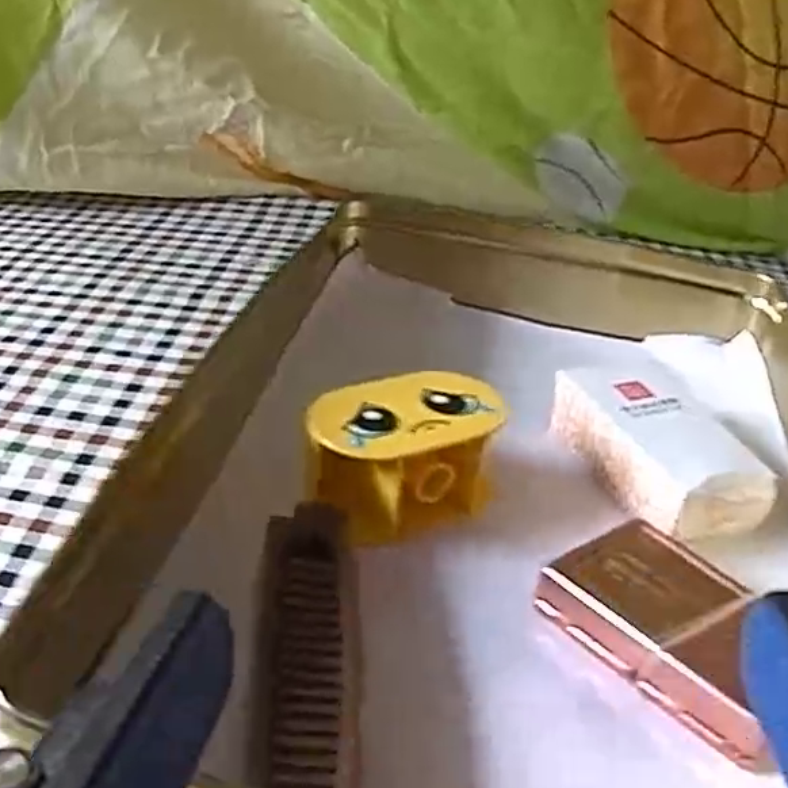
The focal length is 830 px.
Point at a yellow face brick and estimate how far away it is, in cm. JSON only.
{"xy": [400, 443], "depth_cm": 22.7}
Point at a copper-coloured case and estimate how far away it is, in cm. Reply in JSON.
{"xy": [665, 627], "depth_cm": 19.5}
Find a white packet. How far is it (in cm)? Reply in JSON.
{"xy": [665, 451], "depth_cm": 25.4}
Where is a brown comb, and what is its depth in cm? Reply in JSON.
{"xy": [309, 654], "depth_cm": 17.4}
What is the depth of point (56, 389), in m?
0.29
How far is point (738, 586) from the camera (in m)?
0.21
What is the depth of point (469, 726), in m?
0.18
